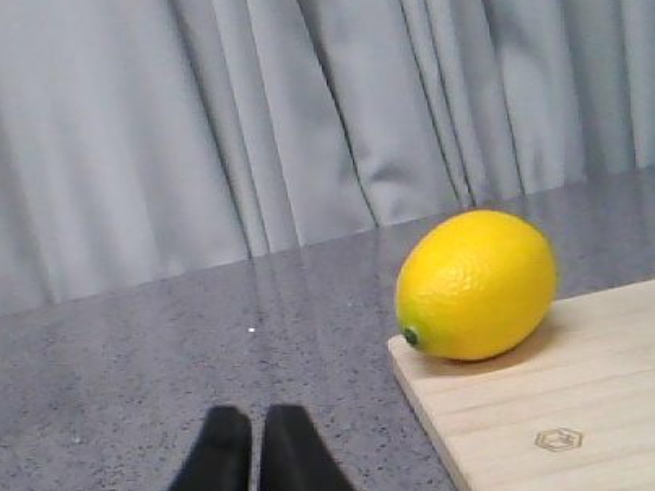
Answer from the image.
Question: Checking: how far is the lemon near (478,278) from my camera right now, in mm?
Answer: The camera is 363 mm from the lemon near (478,278).

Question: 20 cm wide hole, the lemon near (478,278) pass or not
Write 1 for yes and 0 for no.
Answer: 1

